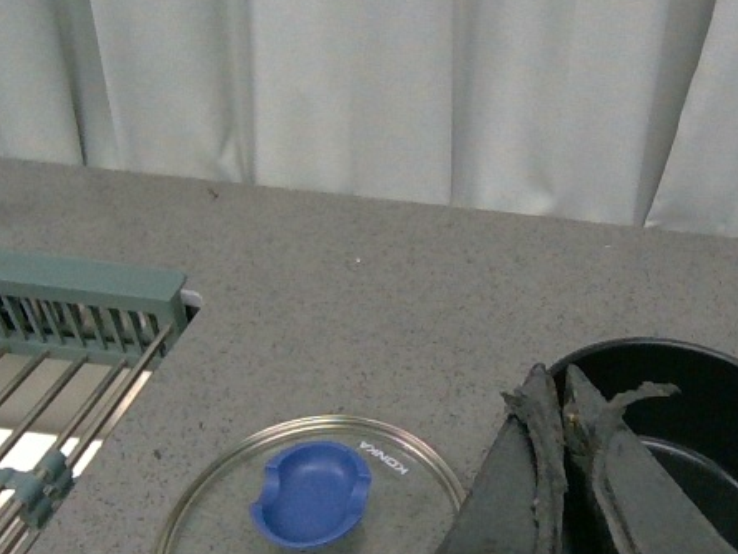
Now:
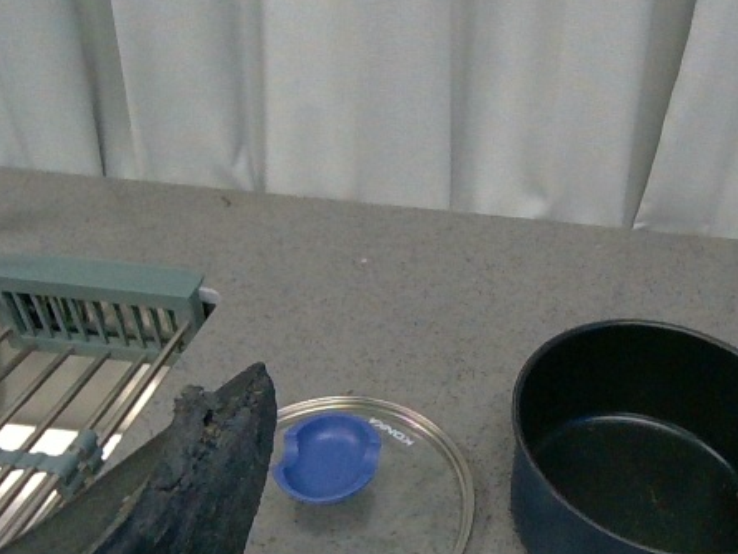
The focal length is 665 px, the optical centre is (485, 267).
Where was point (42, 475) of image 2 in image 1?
[9, 493]
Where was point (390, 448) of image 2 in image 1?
[382, 475]
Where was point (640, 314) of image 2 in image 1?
[653, 322]
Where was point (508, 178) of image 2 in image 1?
[512, 172]
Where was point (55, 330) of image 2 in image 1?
[29, 332]
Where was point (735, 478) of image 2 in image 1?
out of view
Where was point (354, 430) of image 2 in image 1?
[341, 462]
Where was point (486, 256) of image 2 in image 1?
[489, 256]
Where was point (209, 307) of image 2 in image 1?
[192, 310]
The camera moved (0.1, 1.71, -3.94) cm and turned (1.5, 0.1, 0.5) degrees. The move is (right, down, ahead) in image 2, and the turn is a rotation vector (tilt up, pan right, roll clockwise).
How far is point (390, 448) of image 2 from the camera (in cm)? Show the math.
Same point in image 1: (382, 475)
Lens distortion: small
Without the rotation = (382, 475) rotated by (-1.5, -0.1, -0.5) degrees = (382, 495)
Disparity in y = 495 - 448 = 47 px
Pixels from centre = 495 - 267 = 228 px
Depth = (focal length * move down - pixels from centre * move ahead) / disparity = (665 * 1.71 - 228 * (-3.94)) / 47 = (1137.15 - (-898.32)) / 47 = 2035.47 / 47 = 43.3 cm
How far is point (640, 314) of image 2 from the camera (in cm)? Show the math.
Same point in image 1: (653, 322)
Lens distortion: small
Without the rotation = (653, 322) rotated by (-1.5, -0.1, -0.5) degrees = (653, 338)
Disparity in y = 338 - 314 = 24 px
Pixels from centre = 338 - 267 = 71 px
Depth = (focal length * move down - pixels from centre * move ahead) / disparity = (665 * 1.71 - 71 * (-3.94)) / 24 = (1137.15 - (-279.74)) / 24 = 1416.89 / 24 = 59.0 cm
